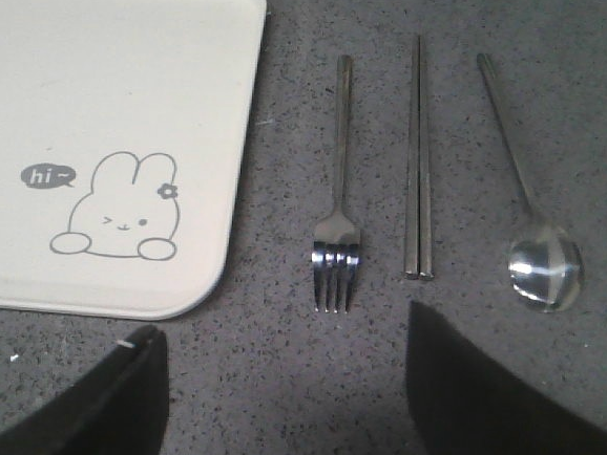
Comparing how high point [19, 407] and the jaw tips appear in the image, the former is lower.
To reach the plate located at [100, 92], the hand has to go left.
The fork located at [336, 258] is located 15.4 cm from the end effector's fingertips.
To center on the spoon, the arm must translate right.
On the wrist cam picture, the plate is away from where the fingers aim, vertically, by 2.8 cm up.
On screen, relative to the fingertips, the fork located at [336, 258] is higher.
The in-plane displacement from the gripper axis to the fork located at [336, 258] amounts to 2.5 cm right and 4.3 cm down.
